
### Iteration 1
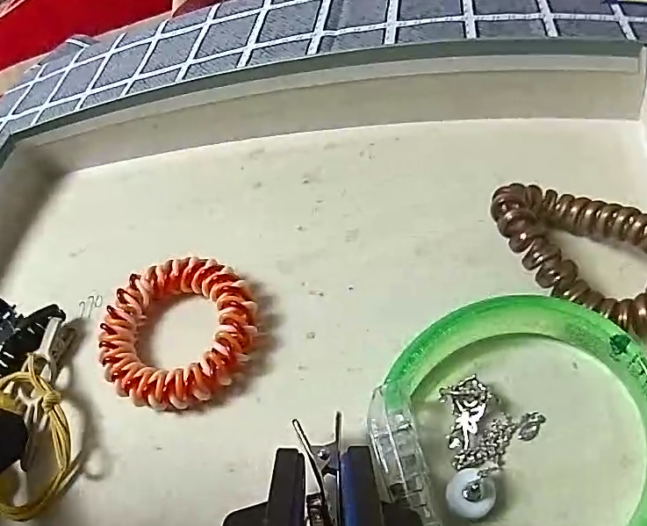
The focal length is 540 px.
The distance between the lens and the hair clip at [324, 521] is 11 cm.
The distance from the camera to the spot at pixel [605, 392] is 12 cm.
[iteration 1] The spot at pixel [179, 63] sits 30 cm from the camera.
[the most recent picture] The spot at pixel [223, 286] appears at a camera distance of 16 cm.

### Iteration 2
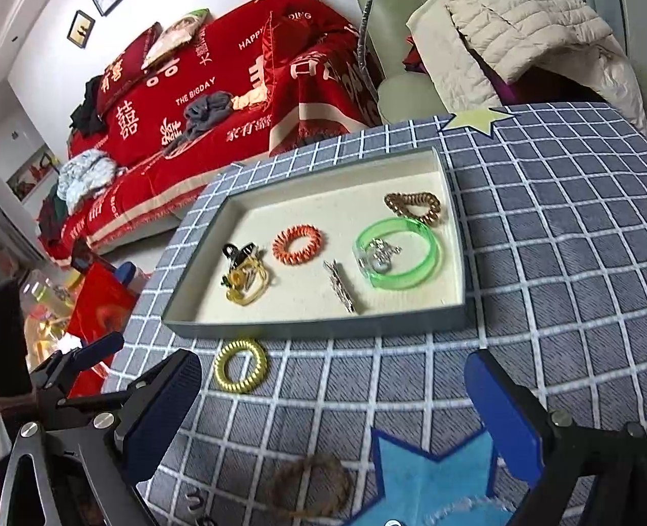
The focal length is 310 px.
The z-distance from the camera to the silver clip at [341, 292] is 27 cm.
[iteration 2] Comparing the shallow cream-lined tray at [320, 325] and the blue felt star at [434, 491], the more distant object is the shallow cream-lined tray.

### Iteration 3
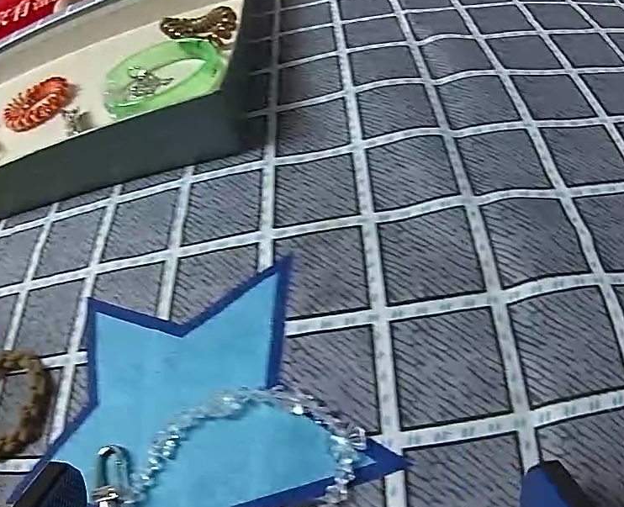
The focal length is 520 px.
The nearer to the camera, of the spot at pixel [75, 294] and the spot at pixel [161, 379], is the spot at pixel [161, 379].
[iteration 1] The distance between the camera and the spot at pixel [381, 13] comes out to 26 cm.
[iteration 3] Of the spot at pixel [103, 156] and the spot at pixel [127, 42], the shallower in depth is the spot at pixel [103, 156].
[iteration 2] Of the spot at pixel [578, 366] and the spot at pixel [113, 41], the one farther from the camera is the spot at pixel [113, 41].
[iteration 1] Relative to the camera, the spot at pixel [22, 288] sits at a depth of 21 cm.
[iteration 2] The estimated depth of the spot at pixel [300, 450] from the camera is 19 cm.
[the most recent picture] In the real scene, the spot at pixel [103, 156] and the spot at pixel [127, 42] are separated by 18 cm, point to point.
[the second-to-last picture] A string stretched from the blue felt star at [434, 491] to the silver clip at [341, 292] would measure 18 cm.
